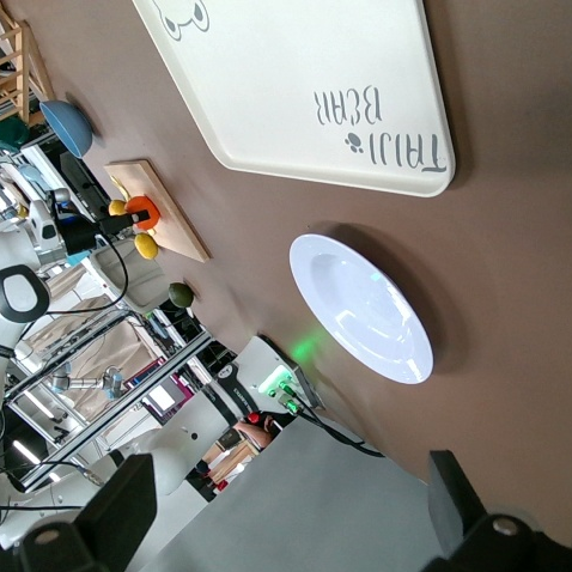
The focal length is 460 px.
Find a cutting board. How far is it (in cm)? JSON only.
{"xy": [175, 236], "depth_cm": 105.2}
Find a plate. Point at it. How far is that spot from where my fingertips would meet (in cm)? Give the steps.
Where the fingertips would meet: pixel (293, 457), depth ≈ 16.4 cm
Plate: pixel (353, 299), depth ≈ 58.1 cm
Forward = object depth - fingertip depth = 58.1 - 16.4 = 41.7 cm
Right of the fingertips ≈ 4.8 cm
Down from the fingertips ≈ -4.6 cm
Distance = √(forward² + right² + down²) = √(41.7² + 4.8² + (-4.6)²) = 42.2 cm
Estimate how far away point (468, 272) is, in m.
0.402
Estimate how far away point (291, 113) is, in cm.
44.1
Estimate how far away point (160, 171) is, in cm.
87.2
